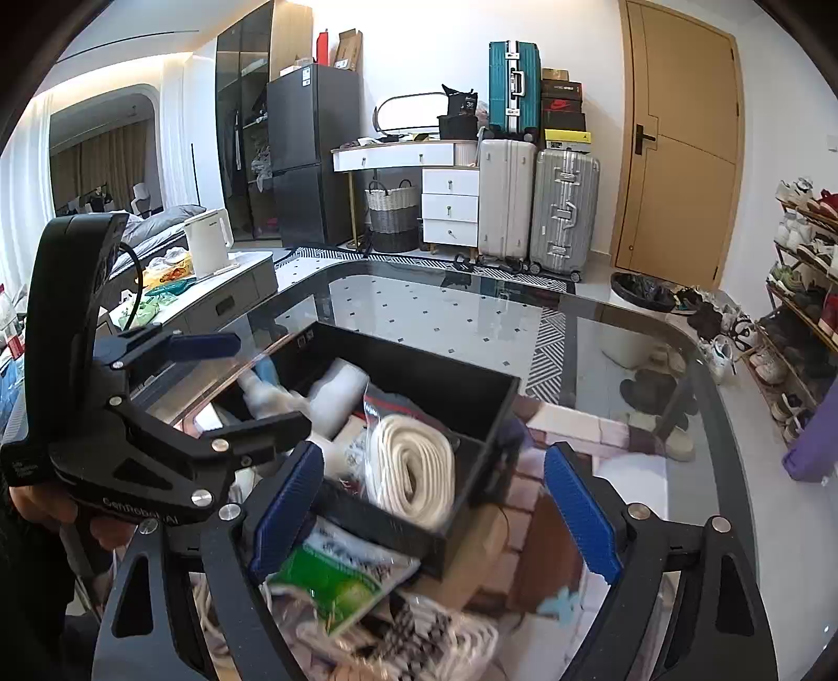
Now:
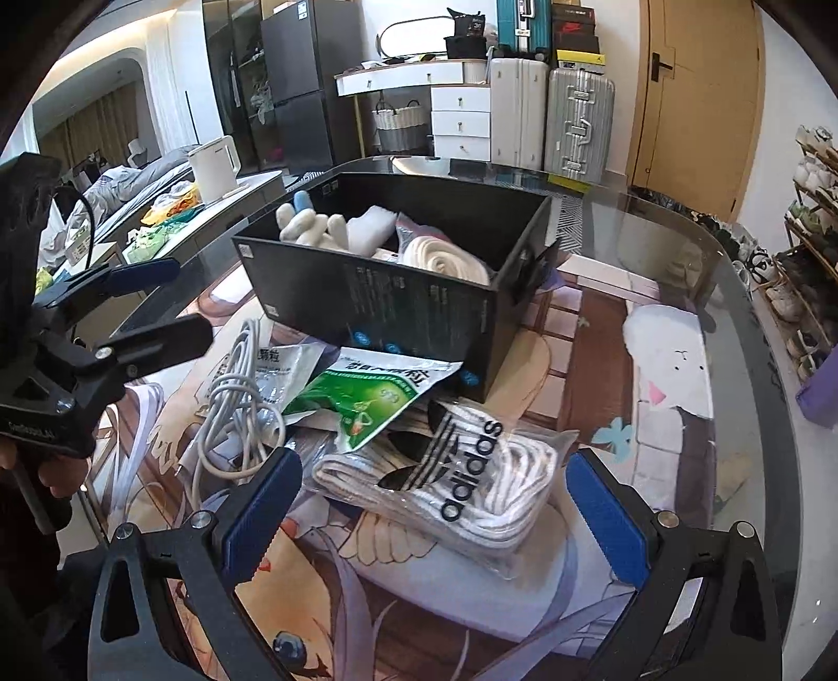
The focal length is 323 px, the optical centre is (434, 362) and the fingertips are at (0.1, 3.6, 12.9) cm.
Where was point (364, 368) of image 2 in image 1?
[337, 552]
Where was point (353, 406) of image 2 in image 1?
[327, 600]
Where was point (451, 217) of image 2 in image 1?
[423, 377]
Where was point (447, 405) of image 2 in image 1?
[405, 595]
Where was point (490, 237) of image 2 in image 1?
[457, 409]
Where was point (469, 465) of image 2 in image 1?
[422, 647]
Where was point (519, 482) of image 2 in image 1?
[462, 661]
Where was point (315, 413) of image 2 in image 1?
[294, 590]
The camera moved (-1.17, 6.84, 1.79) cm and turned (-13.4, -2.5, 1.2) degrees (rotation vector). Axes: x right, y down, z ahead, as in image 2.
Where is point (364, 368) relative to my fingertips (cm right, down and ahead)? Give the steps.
In image 1: (337, 552)
Lens distortion: too large to triangulate
Depth by eye ≈ 15.8 cm
Right of the camera = (x - centre x) × depth / focal length = (364 - 434) × 15.8 / 323 = -3.4 cm
Down from the camera = (y - centre y) × depth / focal length = (368 - 362) × 15.8 / 323 = 0.3 cm
Offset = (right, down, depth) - fingertips = (-3.4, 0.3, 15.8) - (0.1, 3.6, 12.9) = (-3.5, -3.3, 2.9) cm
Would closing now pinch that exact spot? no
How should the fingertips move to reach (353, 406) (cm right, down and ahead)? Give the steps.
In image 1: (327, 600)
Lens distortion: too large to triangulate
Depth by eye ≈ 12.9 cm
Right of the camera = (x - centre x) × depth / focal length = (353 - 434) × 12.9 / 323 = -3.2 cm
Down from the camera = (y - centre y) × depth / focal length = (406 - 362) × 12.9 / 323 = 1.8 cm
Offset = (right, down, depth) - fingertips = (-3.2, 1.8, 12.9) - (0.1, 3.6, 12.9) = (-3.3, -1.8, 0.0) cm
Would closing now pinch that exact spot? maybe
